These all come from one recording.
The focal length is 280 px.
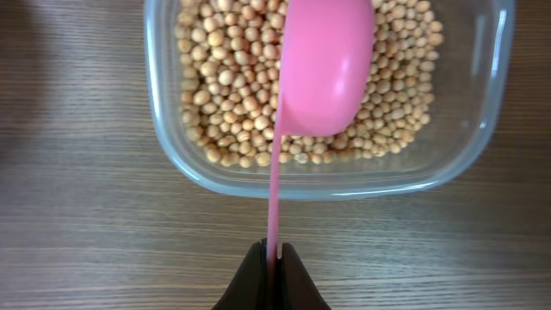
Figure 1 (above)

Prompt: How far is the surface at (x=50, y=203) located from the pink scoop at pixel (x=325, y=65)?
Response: roughly 21.3 centimeters

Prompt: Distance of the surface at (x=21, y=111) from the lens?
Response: roughly 18.4 centimeters

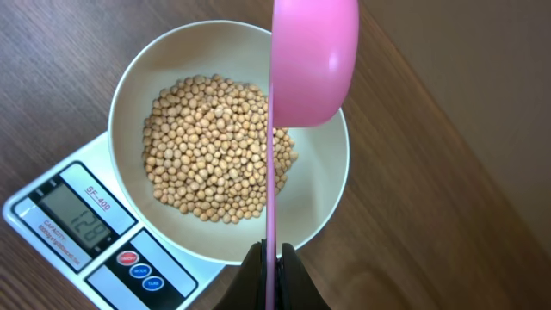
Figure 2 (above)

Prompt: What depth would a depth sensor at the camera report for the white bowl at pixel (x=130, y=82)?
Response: roughly 17.0 centimeters

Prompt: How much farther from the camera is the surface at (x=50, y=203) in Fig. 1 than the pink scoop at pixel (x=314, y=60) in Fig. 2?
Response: 9.9 centimeters

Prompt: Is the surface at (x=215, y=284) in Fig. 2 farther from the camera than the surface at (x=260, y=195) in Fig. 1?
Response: yes

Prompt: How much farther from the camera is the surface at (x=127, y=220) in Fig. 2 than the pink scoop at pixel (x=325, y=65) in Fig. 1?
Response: 11.4 centimeters

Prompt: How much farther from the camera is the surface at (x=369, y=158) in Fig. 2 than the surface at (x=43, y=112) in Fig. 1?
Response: 18.1 centimeters

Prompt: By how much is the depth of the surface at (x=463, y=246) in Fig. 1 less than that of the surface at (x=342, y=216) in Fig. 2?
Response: 10.2 centimeters

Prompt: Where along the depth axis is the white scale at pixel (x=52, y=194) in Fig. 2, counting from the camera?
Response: roughly 20.8 centimeters

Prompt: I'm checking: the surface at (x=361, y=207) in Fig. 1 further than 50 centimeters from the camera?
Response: no

